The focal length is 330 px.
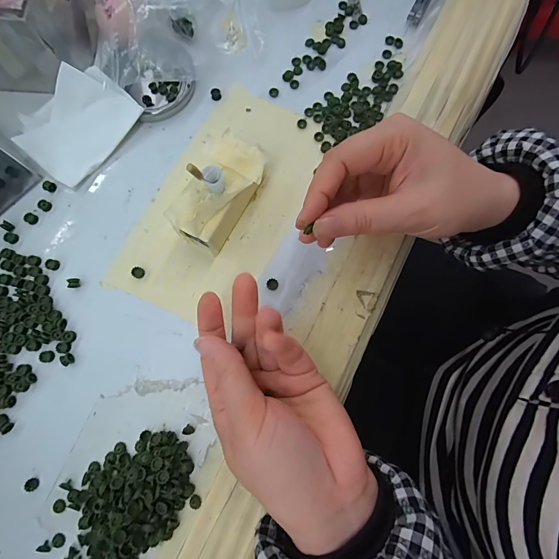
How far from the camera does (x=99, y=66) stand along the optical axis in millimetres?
272

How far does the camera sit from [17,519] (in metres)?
0.227

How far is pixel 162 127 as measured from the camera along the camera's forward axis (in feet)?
0.937

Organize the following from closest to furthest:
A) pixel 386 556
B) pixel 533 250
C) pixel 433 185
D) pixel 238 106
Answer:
pixel 386 556 < pixel 433 185 < pixel 533 250 < pixel 238 106

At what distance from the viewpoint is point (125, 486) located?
0.216m

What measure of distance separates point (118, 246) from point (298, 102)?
0.193 meters

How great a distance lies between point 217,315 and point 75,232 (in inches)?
6.01

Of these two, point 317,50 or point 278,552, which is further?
point 317,50

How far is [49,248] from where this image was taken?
0.875ft

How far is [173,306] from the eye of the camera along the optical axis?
254 mm

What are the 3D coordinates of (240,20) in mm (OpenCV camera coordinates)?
(-34, -231, 299)

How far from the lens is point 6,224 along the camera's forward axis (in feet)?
0.877

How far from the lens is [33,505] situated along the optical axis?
9.01 inches

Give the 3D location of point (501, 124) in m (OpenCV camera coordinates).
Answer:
(0.920, -0.642, 1.386)

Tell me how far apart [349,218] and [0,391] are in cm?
27.1

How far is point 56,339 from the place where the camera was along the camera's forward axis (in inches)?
9.72

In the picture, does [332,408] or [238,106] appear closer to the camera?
[332,408]

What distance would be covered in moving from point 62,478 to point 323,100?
34.9 centimetres

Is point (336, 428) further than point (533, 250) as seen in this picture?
No

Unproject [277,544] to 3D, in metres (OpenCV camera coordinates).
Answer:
(-0.001, 0.141, 0.178)

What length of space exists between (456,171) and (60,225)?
0.954ft

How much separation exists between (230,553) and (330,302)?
0.577 ft

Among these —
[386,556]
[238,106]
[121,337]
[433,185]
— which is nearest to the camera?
[386,556]
